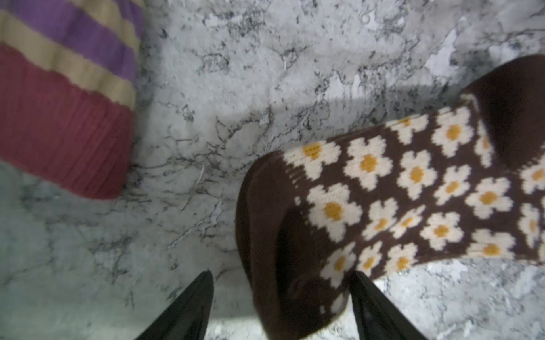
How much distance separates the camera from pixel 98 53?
0.064 metres

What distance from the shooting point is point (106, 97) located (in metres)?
0.070

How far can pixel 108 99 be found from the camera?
0.071 metres

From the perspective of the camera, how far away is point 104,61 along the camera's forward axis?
66 mm

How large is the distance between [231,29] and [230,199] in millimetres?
81

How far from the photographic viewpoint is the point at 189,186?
0.099m

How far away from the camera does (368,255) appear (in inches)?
3.89

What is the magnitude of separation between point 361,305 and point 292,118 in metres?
0.085

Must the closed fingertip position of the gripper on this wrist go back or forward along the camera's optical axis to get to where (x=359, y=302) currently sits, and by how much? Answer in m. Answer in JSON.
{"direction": "back", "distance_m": 0.019}

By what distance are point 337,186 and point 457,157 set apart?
6.9 centimetres

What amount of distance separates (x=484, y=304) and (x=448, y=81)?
0.130m

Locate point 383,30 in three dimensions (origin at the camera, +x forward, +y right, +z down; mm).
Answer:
(103, 56, -72)

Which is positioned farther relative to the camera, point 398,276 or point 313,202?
point 398,276

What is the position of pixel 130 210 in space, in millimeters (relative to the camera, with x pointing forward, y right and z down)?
(97, -76, 18)

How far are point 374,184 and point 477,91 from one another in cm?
7.4

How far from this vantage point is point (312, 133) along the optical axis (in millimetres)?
103

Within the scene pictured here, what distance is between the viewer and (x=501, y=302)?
0.119m

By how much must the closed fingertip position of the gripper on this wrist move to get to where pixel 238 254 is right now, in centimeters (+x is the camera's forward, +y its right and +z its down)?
(0.8, -2.2, -0.9)

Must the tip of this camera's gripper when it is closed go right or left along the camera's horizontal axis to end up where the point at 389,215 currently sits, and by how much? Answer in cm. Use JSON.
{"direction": "right", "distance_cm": 5.6}

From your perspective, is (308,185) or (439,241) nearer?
(308,185)

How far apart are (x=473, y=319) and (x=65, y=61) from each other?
230 millimetres

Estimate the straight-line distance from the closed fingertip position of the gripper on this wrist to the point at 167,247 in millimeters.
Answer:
60

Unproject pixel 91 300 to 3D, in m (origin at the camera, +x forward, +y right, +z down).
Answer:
(0.099, -0.097, 0.062)

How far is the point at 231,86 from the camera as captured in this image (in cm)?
9.8
